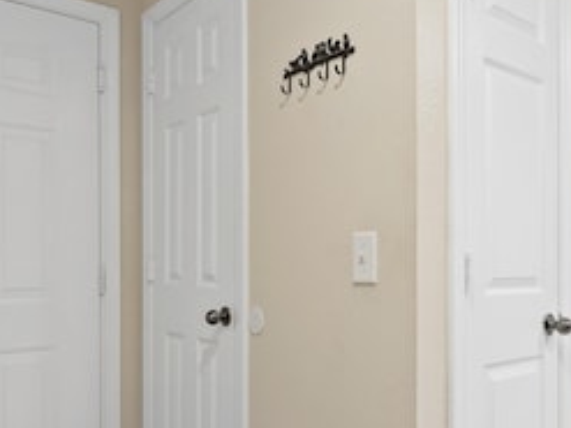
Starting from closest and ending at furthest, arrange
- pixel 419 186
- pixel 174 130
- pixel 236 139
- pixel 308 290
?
pixel 419 186, pixel 308 290, pixel 236 139, pixel 174 130

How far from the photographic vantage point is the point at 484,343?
1.52m

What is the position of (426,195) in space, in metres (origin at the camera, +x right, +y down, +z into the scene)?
(0.33, -0.04, 1.44)

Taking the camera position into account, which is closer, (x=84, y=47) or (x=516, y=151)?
(x=516, y=151)

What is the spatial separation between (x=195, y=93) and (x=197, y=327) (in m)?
0.82

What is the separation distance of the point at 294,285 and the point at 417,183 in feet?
1.70

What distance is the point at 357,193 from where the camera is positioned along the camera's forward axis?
1.59 metres

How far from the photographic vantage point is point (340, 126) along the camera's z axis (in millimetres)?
1656

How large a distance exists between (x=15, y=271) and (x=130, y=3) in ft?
3.83

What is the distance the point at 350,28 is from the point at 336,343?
2.65 feet

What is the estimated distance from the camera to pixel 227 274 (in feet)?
6.76

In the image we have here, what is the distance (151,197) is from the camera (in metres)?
2.56

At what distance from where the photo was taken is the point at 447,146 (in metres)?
1.48

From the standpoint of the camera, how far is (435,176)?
1459 mm

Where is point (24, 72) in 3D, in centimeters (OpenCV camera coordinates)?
(-93, -50, 245)

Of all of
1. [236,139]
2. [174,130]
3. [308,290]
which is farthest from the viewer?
[174,130]

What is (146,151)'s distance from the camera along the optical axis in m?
2.60

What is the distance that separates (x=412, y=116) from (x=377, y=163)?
15 cm

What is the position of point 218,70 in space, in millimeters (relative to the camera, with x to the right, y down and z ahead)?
(-210, -466, 2179)

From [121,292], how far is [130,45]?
3.28ft

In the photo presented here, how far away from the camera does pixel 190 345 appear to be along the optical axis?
226 centimetres

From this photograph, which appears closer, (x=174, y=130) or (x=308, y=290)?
(x=308, y=290)

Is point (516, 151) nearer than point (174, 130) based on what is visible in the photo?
Yes
